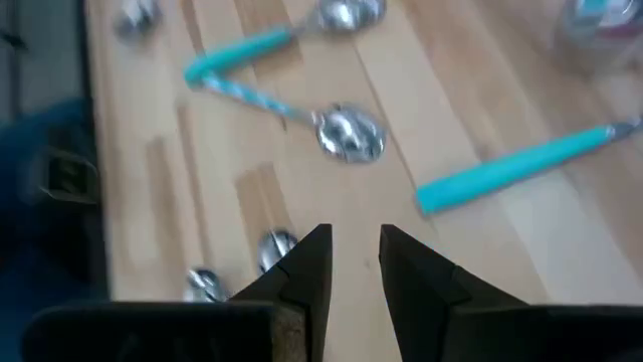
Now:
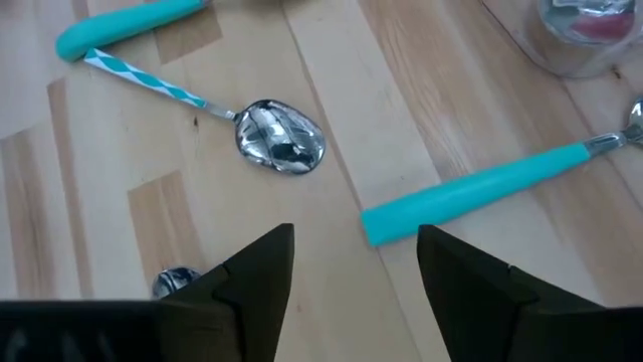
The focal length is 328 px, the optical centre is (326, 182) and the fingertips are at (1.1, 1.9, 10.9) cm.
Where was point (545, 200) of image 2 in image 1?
[572, 175]
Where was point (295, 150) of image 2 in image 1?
[361, 144]
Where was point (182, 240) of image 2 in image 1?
[276, 216]
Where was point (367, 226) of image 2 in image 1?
[420, 200]
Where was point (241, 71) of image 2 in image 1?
[319, 86]
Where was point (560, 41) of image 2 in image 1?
[582, 48]
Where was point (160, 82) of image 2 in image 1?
[257, 98]
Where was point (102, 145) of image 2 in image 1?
[216, 146]
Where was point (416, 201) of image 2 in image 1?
[459, 180]
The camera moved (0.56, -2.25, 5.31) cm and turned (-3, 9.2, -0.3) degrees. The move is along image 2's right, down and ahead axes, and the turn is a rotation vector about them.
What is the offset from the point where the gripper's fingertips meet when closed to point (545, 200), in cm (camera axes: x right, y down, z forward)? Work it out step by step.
Match in image 1: (572, 175)
Lens distortion: small
Corrected for the turn = (572, 175) rotated by (3, -9.2, 0.3) degrees = (498, 160)
Parallax in x = 498 - 545 = -47 px
Pixels from centre = 498 - 326 = 172 px
Depth = (focal length * move right - pixels from centre * move ahead) / parallax = (328 * 0.56 - 172 * 5.31) / (-47) = (183.68 - 913.32) / (-47) = -729.64 / (-47) = 15.5 cm
Right of the camera ≈ 10.5 cm
Down from the camera ≈ 0.8 cm
From the fingertips = (right, down, depth) - fingertips = (10.5, 0.8, 15.5) - (1.1, 1.9, 10.9) = (9.4, -1.1, 4.6) cm
Between the fingers? no
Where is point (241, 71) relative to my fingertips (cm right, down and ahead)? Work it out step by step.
Match in image 1: (319, 86)
Lens distortion: small
Corrected for the turn = (319, 86) rotated by (3, -9.2, 0.3) degrees = (266, 65)
Parallax in x = 266 - 241 = 25 px
Pixels from centre = 266 - 326 = -60 px
Depth = (focal length * move right - pixels from centre * move ahead) / parallax = (328 * 0.56 - (-60) * 5.31) / 25 = (183.68 - (-318.6)) / 25 = 502.28 / 25 = 20.1 cm
Right of the camera = (x - centre x) * depth / focal length = (241 - 326) * 20.1 / 328 = -5.2 cm
Down from the camera = (y - centre y) * depth / focal length = (71 - 182) * 20.1 / 328 = -6.8 cm
From the fingertips = (right, down, depth) - fingertips = (-5.2, -6.8, 20.1) - (1.1, 1.9, 10.9) = (-6.3, -8.7, 9.2) cm
Between the fingers? no
